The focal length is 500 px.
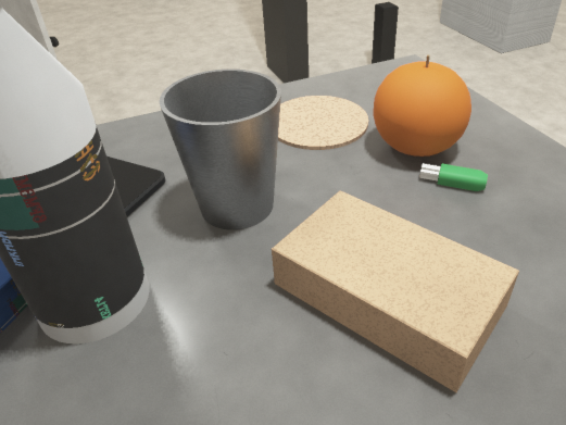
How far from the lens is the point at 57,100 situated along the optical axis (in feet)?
0.75

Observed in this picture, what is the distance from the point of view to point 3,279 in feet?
1.03

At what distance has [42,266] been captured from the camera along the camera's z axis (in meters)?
0.26

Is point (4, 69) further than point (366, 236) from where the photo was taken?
No

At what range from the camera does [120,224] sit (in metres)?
0.29

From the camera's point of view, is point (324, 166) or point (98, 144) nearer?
point (98, 144)

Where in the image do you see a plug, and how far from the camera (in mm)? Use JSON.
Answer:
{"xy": [455, 176], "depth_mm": 389}

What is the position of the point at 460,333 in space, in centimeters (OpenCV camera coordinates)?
(9.2, 6.2, 25.3)

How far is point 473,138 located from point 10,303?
389mm

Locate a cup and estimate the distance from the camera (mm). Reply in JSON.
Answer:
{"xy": [227, 149], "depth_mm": 318}

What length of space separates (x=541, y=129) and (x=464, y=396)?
1749mm

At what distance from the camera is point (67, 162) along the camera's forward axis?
239 mm

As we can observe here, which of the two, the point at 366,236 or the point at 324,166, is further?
the point at 324,166

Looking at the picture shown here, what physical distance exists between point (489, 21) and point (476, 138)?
84.73 inches

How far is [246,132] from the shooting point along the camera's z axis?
313 mm

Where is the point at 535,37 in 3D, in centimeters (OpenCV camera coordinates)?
(121.5, -84.3, 228.3)

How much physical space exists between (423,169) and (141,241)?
0.744ft

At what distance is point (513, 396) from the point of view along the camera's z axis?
0.852 feet

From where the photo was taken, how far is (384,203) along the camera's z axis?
1.272ft
